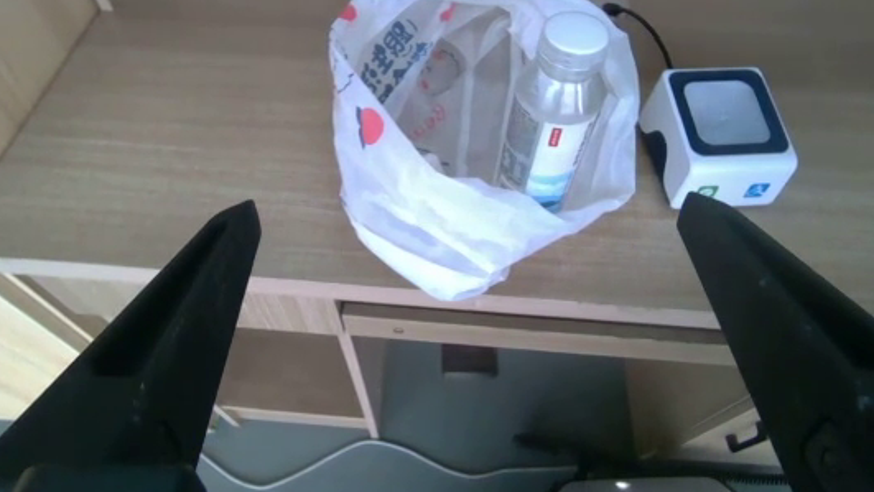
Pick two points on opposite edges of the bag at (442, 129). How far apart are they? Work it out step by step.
Physical span ≈ 25.8 cm
Edge pixels: (335, 135), (636, 119)
Span in the image = √((636 − 335)² + (135 − 119)²) = 301 px
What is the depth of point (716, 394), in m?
0.770
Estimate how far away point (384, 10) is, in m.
0.502
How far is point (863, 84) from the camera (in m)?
0.581
